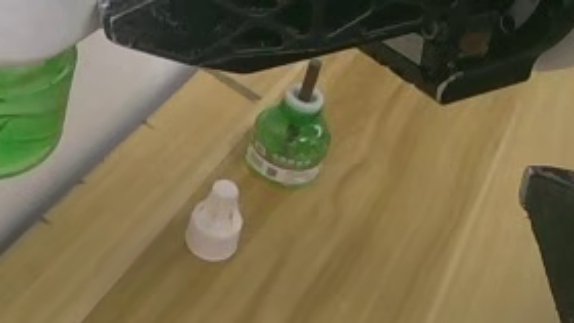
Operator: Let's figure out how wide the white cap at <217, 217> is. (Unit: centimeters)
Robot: 2.5 cm, roughly.
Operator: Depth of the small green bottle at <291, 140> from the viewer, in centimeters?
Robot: Estimated at 44.7 cm.
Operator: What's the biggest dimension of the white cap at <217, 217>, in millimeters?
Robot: Around 42 mm long.
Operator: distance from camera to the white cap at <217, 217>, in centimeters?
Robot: Roughly 39.8 cm from the viewpoint.
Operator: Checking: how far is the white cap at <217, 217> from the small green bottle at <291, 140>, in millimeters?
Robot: Roughly 75 mm.
